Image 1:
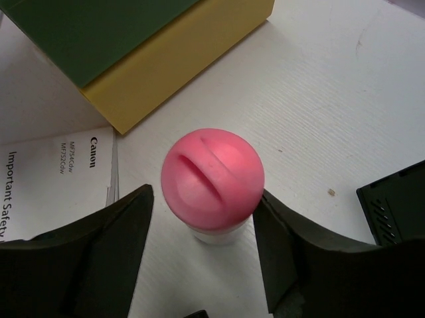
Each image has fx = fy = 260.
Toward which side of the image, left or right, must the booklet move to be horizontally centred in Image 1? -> right
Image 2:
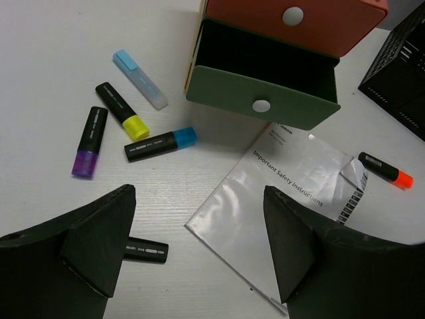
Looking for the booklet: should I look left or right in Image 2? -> right
